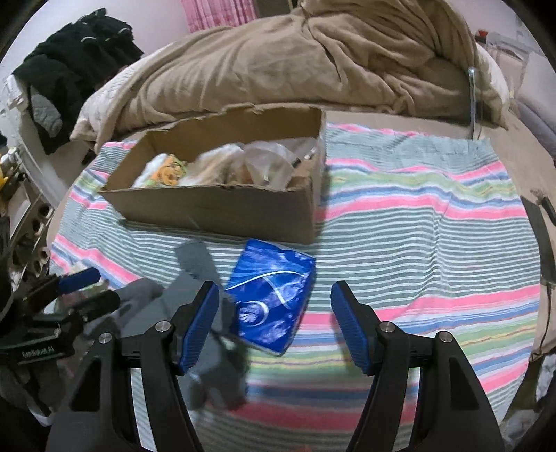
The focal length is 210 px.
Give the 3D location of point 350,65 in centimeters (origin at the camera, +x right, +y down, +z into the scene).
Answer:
(14.8, -31.6, 30.9)

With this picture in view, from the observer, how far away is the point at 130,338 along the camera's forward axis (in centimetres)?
6.6

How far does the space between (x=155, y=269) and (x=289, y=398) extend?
0.174 metres

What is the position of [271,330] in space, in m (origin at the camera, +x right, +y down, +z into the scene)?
(-0.002, 0.068, 0.132)

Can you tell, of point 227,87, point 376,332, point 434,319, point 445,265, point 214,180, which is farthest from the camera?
point 227,87

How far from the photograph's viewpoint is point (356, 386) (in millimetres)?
88

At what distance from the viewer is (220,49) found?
0.405 meters

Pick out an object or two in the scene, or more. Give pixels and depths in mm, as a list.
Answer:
- glove [195,271]: 166 mm
- blue patterned packet [273,298]: 141 mm
- rumpled tan blanket [295,58]: 335 mm

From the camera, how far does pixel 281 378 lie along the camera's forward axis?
0.109 meters

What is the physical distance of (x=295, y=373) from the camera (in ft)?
0.358

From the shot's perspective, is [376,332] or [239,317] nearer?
[376,332]

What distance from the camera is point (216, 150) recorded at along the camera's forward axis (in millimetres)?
211

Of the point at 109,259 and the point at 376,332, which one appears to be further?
the point at 109,259

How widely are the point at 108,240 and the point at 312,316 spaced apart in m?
0.268

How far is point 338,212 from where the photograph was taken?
0.184 metres

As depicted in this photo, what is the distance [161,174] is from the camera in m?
0.208

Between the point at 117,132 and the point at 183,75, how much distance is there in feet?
1.133

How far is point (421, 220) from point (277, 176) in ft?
0.430
